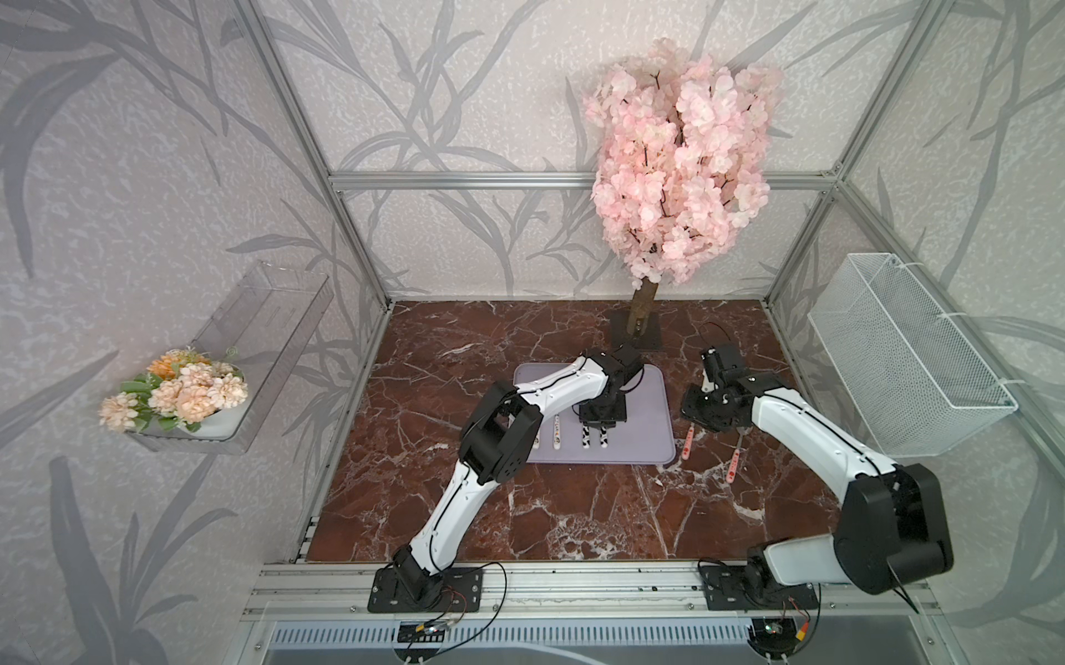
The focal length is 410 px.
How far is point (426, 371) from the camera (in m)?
1.069
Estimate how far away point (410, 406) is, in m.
1.011
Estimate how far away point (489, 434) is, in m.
0.594
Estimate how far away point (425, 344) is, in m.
1.133
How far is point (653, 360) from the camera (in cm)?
109.4
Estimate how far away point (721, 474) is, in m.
0.893
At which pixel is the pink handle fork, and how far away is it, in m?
(685, 455), 0.910 m
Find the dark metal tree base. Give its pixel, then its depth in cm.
(622, 339), 113.1 cm
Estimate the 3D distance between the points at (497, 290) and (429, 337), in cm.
25.2
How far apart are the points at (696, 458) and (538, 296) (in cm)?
64.7
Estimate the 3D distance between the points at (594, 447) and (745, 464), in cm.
33.7
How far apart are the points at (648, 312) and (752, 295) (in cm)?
42.8
